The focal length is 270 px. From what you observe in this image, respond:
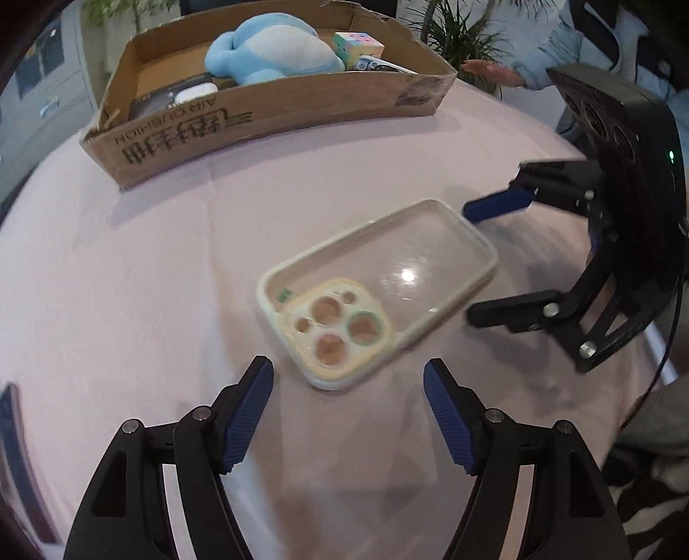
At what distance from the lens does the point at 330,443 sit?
9.8 cm

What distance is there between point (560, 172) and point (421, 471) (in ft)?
0.604

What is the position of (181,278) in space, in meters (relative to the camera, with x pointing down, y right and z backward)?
(-0.008, -0.092, -0.129)

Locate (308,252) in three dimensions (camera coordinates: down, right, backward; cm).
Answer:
(-2.1, -1.9, -14.2)

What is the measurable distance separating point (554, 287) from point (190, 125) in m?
0.333

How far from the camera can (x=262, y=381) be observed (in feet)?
0.315

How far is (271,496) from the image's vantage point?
84 millimetres

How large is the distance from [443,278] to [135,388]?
0.579ft

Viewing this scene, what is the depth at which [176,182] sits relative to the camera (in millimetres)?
175

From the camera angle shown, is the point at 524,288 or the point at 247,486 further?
the point at 524,288

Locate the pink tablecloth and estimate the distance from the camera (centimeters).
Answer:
(150, 267), 13.1 centimeters

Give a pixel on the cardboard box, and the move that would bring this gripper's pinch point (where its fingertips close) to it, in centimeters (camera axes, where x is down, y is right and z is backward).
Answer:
(267,116), offset (-20.5, -7.6, -8.1)

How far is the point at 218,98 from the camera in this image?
6.62 inches

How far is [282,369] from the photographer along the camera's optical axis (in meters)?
0.113

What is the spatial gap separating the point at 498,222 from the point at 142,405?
0.849ft

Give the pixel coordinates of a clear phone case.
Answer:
(375, 292)

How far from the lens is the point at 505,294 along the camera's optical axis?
145mm

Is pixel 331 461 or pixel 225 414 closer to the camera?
pixel 225 414

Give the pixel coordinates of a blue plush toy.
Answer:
(270, 47)

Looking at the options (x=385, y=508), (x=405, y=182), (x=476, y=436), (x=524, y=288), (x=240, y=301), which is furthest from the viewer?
(x=405, y=182)

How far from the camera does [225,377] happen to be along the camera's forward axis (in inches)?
4.21
